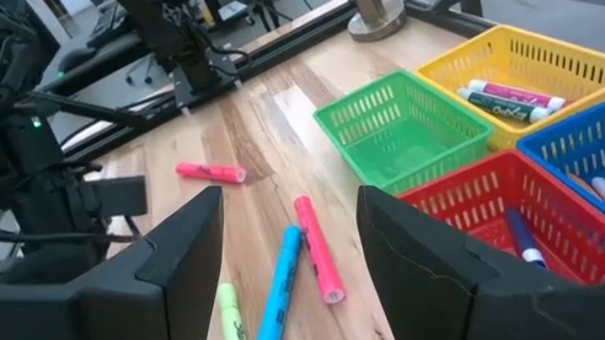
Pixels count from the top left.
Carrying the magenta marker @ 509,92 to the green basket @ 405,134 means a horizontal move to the left in the frame.
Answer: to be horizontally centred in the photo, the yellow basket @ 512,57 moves left.
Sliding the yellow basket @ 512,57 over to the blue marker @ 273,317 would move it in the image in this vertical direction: down.
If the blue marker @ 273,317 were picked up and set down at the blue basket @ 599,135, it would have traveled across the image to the right.
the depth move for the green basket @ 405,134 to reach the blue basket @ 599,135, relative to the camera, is closer
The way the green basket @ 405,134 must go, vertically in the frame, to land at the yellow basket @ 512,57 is up.
